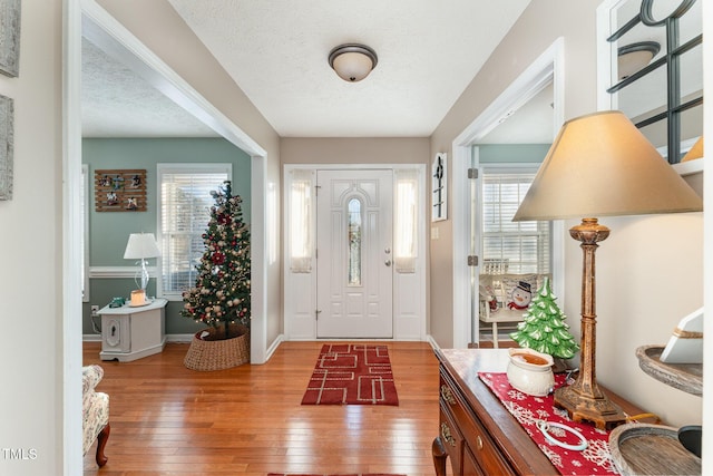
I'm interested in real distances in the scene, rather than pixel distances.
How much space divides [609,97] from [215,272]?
11.0 ft

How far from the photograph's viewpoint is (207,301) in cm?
327

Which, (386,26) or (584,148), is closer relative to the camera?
(584,148)

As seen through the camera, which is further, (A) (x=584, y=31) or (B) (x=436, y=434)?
(B) (x=436, y=434)

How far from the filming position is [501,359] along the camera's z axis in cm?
134

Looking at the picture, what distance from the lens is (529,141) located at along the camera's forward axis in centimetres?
416

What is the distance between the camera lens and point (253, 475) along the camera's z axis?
176 centimetres

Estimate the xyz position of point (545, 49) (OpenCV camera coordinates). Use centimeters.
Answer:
(91, -91, 152)

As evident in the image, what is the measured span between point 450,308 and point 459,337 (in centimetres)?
36

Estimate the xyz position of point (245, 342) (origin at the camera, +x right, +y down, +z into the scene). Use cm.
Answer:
(-118, 111, 335)

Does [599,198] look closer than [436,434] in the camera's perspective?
Yes

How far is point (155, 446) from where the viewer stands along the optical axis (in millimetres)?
2020

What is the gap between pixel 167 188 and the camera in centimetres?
400

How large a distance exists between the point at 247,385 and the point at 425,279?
2.34 m

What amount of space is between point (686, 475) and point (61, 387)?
5.47 ft

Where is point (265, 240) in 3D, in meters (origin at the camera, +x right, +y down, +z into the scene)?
(-0.96, 0.02, 3.33)

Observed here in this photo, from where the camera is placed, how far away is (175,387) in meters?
2.79

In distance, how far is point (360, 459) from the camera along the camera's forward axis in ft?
6.15

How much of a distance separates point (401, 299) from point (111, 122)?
154 inches

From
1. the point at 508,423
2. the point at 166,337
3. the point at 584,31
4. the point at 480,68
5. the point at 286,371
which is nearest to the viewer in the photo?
the point at 508,423

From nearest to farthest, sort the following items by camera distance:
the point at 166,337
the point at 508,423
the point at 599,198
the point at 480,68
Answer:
the point at 599,198 < the point at 508,423 < the point at 480,68 < the point at 166,337

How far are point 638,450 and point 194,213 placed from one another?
4.35 metres

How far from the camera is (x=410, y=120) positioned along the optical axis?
3.46 meters
